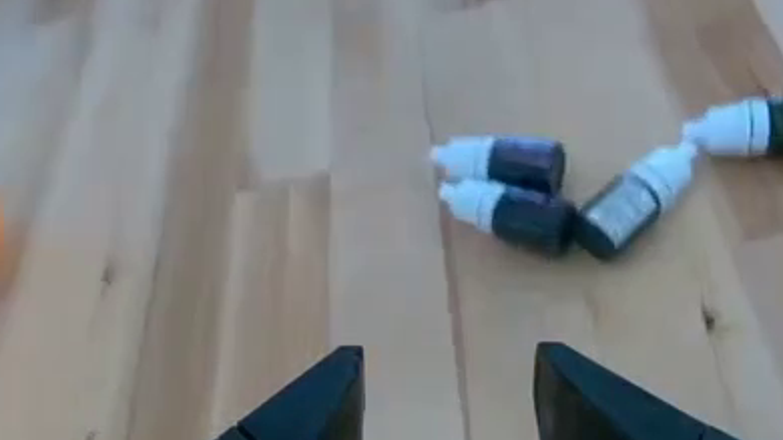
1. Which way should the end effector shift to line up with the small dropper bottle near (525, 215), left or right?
Right
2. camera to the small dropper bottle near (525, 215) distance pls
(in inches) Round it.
8 in
